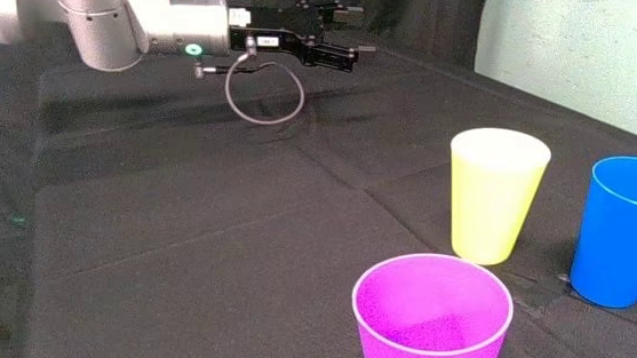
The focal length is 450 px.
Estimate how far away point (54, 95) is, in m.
0.619
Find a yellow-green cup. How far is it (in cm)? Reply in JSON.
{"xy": [496, 195], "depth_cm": 28.3}
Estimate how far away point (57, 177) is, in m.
0.430
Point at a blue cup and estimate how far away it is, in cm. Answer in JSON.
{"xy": [635, 230], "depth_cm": 25.0}
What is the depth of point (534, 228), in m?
0.366
